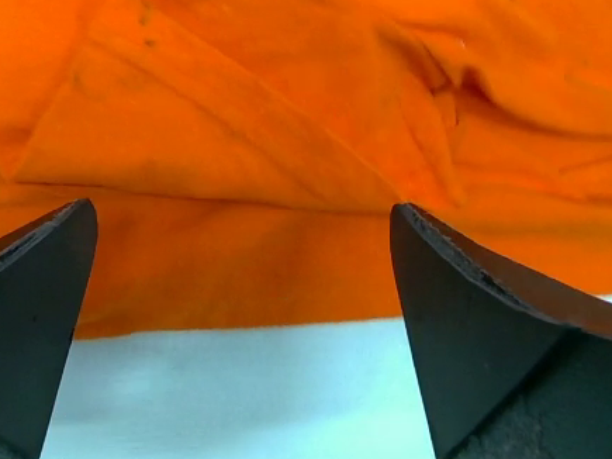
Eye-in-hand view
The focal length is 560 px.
**Question:** What's the distance from my viewpoint to the orange cloth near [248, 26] in centimeters? No need to be exact. Leave out the unit.
**Answer:** 19

